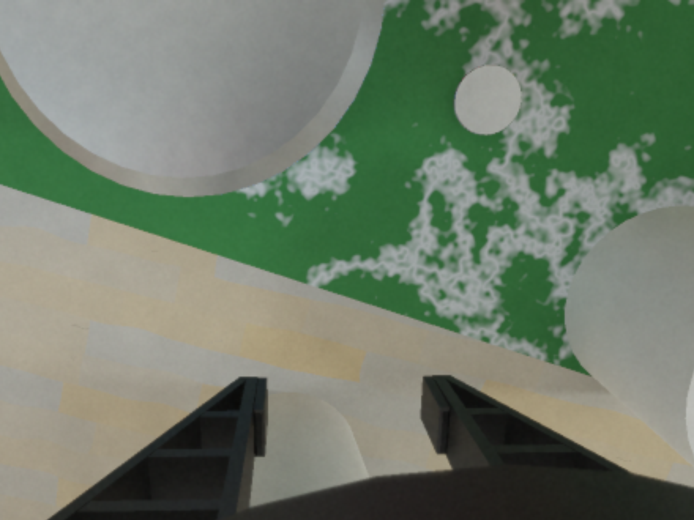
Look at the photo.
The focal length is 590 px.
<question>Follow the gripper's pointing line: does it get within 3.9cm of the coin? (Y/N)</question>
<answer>N</answer>
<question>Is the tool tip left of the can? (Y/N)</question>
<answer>N</answer>
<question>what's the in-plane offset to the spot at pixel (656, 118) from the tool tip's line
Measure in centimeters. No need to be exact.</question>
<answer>12cm to the right; 5cm up</answer>
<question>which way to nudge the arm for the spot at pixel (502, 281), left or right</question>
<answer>Right</answer>
